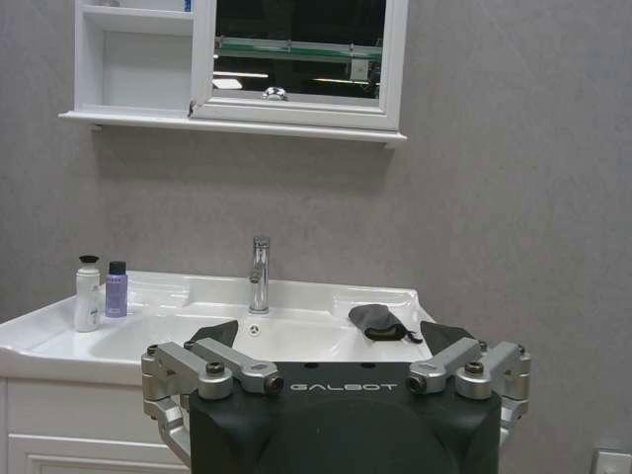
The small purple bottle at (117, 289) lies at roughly 32 inches from the camera.
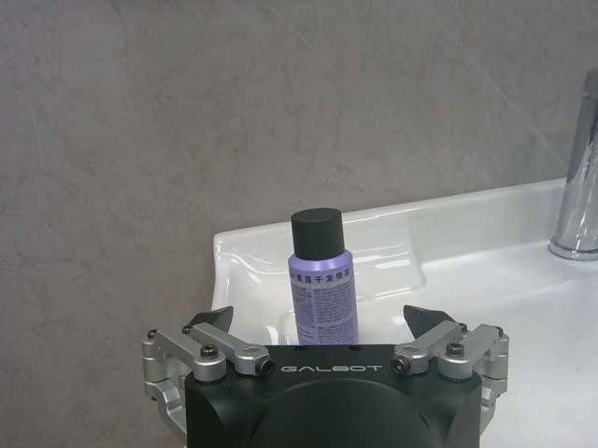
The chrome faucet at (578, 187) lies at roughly 14 inches from the camera.
